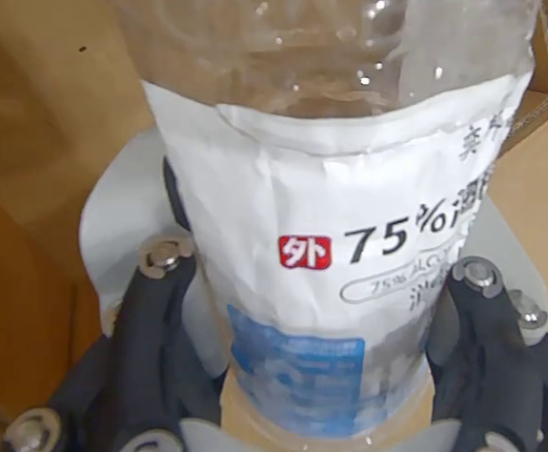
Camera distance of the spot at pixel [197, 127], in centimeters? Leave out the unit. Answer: 6.3
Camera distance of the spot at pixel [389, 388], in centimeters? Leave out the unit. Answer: 10.5
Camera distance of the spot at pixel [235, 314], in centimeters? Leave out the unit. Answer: 9.3
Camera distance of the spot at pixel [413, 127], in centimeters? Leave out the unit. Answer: 5.7
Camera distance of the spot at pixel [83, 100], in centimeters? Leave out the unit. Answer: 28.9
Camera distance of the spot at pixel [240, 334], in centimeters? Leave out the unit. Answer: 9.7
